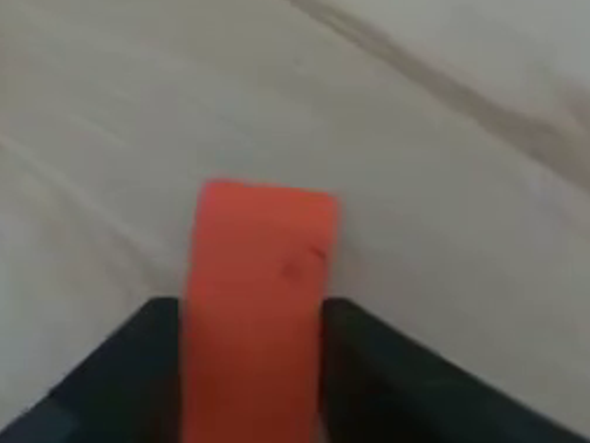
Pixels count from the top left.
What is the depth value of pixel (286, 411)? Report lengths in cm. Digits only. 10.1
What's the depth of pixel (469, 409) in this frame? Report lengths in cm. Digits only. 7.5
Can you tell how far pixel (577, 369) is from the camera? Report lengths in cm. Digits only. 10.6
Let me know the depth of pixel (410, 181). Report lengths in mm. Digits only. 110
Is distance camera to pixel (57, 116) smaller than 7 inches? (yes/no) yes
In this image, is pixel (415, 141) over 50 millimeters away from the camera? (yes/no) yes
